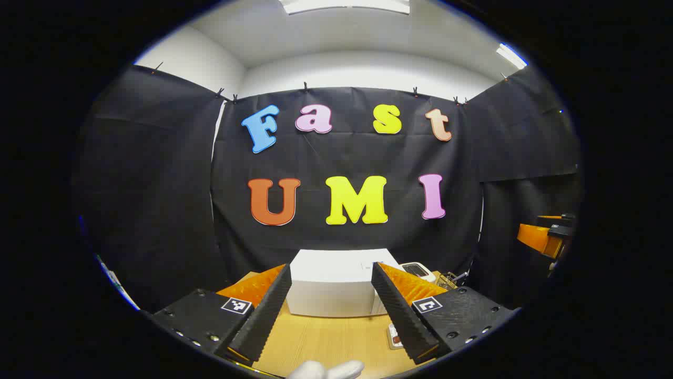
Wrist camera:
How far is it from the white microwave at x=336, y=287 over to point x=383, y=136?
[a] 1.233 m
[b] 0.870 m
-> b
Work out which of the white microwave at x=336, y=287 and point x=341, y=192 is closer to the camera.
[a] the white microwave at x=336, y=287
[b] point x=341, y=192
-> a
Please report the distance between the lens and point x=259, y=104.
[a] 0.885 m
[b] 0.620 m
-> a
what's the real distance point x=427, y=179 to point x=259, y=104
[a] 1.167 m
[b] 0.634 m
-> a
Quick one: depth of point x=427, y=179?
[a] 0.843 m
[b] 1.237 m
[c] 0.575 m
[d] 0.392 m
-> a
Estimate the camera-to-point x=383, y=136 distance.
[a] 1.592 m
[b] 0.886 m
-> b
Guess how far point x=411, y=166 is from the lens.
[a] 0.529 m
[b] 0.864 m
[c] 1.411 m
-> b
